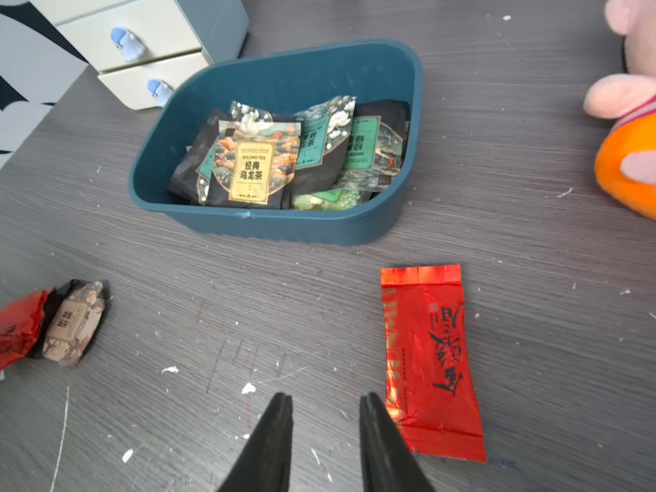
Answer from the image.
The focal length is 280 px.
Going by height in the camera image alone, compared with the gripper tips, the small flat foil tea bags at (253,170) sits higher.
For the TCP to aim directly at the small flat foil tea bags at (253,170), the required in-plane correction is 6.8 centimetres to the left and 3.8 centimetres up.
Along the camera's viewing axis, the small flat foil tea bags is 23.4 centimetres out.
